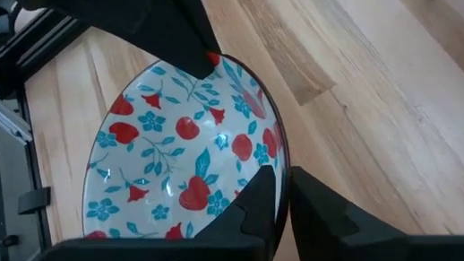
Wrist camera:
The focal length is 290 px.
How far ahead along the tool axis is the floral bowl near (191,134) from the TCP?
A: 5.0 centimeters
B: 3.2 centimeters
=> A
The floral bowl on the left side of the tool?
A: No
B: Yes
=> B
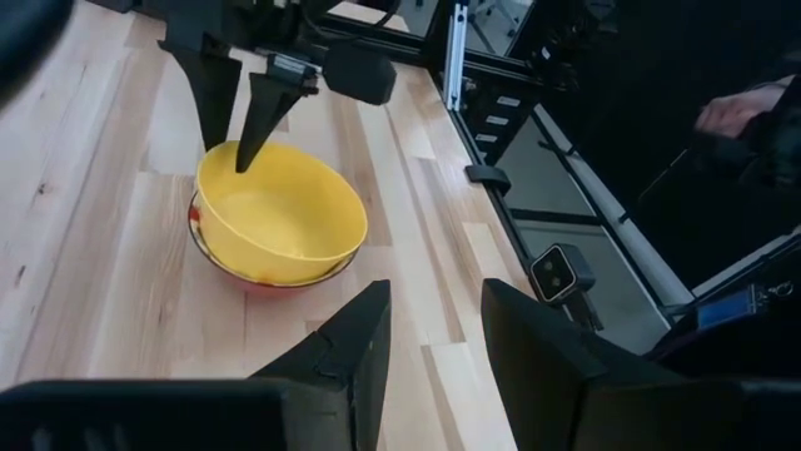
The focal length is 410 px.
How far ahead along the tool axis is the yellow top bowl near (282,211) from the TCP?
A: 10.5 centimeters
B: 21.6 centimeters
C: 44.4 centimeters
=> B
The yellow top bowl on the left side of the tool?
A: No
B: Yes
=> B
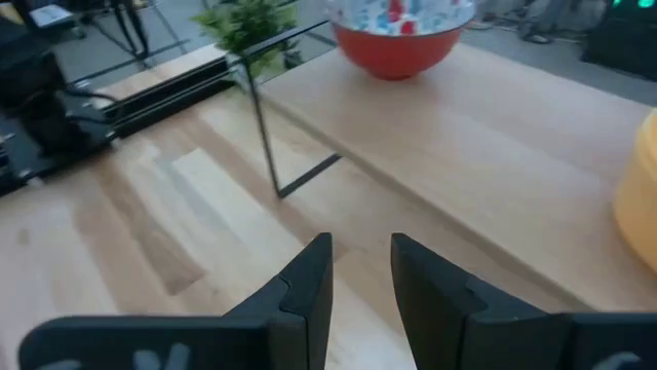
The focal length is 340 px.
How far ahead along the tool axis is the yellow bowl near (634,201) from the TCP?
A: 2.5 centimeters
B: 1.1 centimeters
C: 0.5 centimeters
D: 5.4 centimeters
=> D
The yellow bowl on the left side of the tool?
A: No
B: Yes
=> A
